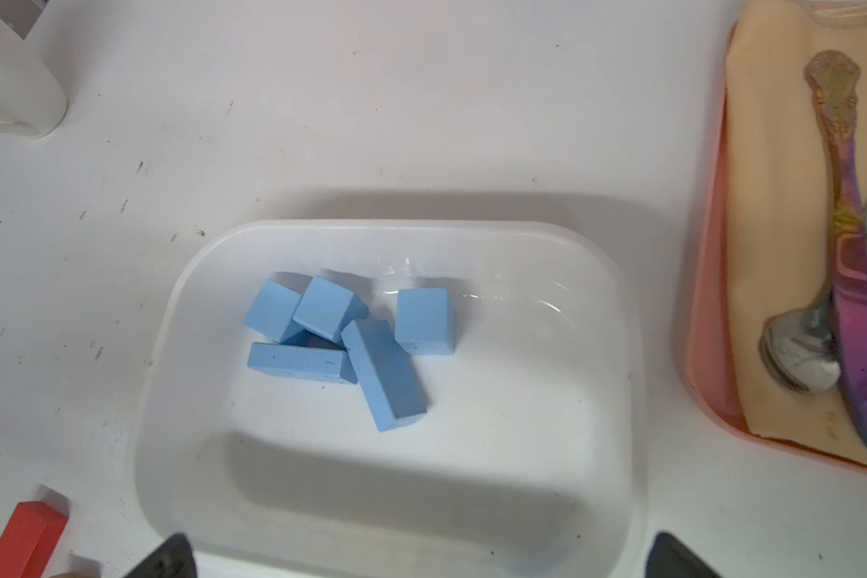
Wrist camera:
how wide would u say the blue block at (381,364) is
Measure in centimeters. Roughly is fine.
About 3 centimetres.
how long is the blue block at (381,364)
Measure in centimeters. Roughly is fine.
It's 6 centimetres long.
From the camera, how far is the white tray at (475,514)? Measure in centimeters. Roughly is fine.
25 centimetres or so.
